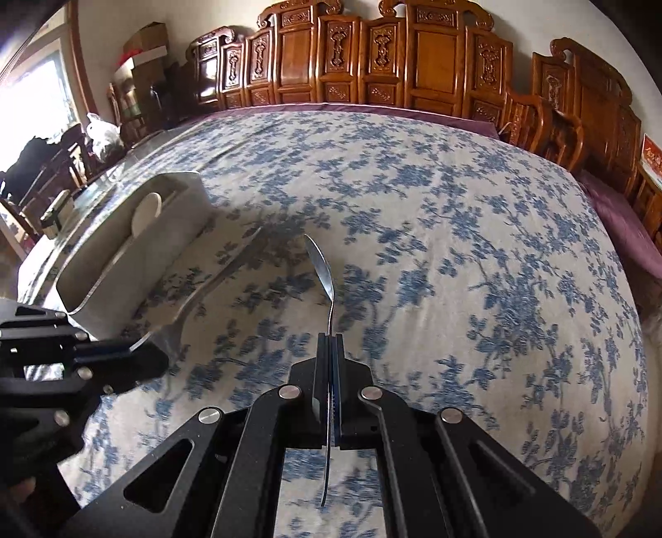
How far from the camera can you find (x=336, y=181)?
0.296 metres

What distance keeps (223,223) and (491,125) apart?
43.03 inches

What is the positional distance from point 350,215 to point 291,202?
2.81 inches

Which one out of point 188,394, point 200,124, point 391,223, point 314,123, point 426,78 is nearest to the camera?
point 188,394

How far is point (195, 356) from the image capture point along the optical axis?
0.546 ft

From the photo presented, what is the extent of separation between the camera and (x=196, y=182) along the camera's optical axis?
0.232 meters

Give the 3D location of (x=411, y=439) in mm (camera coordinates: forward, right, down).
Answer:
(56, 22, 43)

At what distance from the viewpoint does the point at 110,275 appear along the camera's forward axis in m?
0.160

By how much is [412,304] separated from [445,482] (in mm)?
144

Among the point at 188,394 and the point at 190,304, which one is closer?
the point at 188,394

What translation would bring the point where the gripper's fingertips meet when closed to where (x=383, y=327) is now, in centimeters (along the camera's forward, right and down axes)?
(4.3, 3.6, -0.3)

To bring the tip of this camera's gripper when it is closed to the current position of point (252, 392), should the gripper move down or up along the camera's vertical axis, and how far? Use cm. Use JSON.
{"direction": "down", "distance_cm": 3.7}

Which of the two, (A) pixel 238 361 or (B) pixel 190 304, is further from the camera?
(B) pixel 190 304

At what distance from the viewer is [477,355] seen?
0.150 metres

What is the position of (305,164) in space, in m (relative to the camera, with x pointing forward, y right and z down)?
(0.336, -0.035, -0.164)

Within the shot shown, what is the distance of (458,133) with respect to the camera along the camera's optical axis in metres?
0.417

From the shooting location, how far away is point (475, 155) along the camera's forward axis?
0.344 metres

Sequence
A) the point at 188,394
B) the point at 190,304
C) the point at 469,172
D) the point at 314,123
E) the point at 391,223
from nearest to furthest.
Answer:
the point at 188,394, the point at 190,304, the point at 391,223, the point at 469,172, the point at 314,123

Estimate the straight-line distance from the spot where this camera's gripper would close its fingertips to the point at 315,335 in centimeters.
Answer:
4.5

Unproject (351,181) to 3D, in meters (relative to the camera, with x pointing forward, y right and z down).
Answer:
(0.294, 0.027, -0.119)

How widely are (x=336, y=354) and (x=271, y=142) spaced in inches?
17.18

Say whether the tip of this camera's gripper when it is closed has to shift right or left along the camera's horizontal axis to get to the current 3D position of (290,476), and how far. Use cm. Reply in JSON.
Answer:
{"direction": "left", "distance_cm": 2.4}

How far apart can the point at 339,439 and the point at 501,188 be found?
1.184 feet

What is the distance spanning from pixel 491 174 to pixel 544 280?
20.7 centimetres

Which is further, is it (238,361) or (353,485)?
(238,361)

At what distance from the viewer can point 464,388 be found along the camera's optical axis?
13.7cm

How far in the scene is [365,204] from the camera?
262 mm
